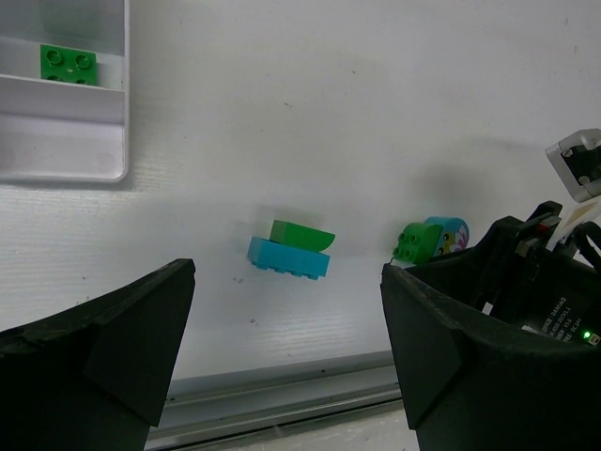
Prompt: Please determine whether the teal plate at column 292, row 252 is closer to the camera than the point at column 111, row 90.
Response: No.

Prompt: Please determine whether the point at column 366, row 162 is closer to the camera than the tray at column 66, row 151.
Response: No.

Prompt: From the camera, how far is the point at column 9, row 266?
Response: 25.7 centimeters.

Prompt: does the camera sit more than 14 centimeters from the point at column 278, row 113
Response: Yes.

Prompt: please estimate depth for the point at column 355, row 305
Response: 37.2 centimeters.

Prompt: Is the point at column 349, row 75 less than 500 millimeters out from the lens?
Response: Yes.

